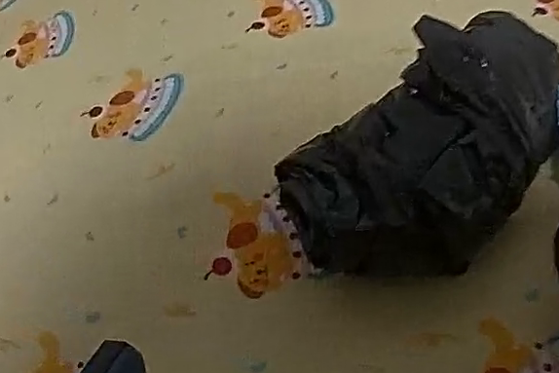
Operator: Would you say the black bag at (404, 191) is narrower than 4.3 inches?
Robot: yes
Operator: Which side of the image should the black bag at (404, 191) move toward to become horizontally centred?
Robot: left
